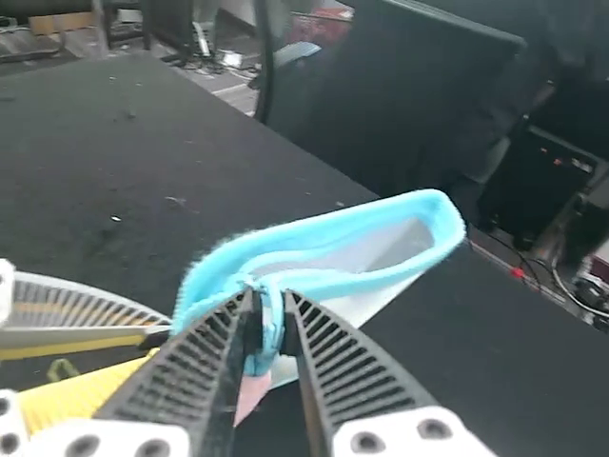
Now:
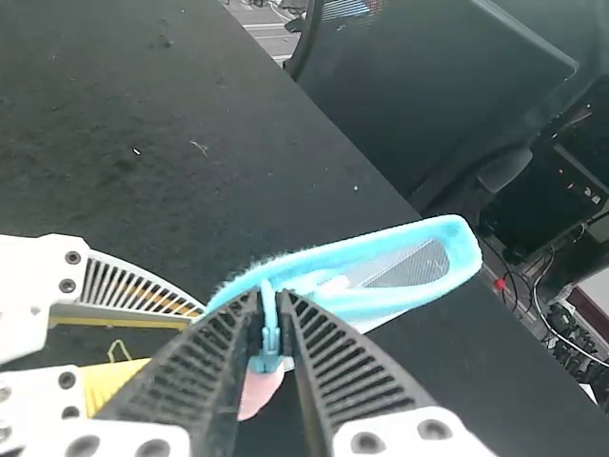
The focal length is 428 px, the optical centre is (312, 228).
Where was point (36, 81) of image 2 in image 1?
[8, 177]
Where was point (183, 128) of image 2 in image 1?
[157, 187]
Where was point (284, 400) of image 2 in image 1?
hidden
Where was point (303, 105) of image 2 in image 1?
[270, 140]
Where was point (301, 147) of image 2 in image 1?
[276, 178]
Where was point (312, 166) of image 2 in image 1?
[291, 193]
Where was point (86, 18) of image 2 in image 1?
[47, 111]
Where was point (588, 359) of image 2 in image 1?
out of view
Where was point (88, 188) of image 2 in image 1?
[74, 263]
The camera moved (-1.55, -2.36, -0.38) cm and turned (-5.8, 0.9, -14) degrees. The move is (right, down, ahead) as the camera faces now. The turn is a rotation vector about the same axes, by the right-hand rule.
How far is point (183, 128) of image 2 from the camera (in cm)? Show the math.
In image 1: (157, 187)
Lens distortion: small
Corrected for the turn = (157, 187) rotated by (5.8, -0.9, 14) degrees = (167, 104)
Shift in y = 104 - 128 = -24 px
Pixels from centre = 104 - 228 = -124 px
Depth = (focal length * move down - pixels from centre * move ahead) / shift = (428 * (-2.36) - (-124) * (-0.38)) / (-24) = (-1010.08 - 47.12) / (-24) = -1057.2 / (-24) = 44.1 cm
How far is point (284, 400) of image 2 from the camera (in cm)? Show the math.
In image 1: hidden, so can't triangulate
Depth: about 33.1 cm
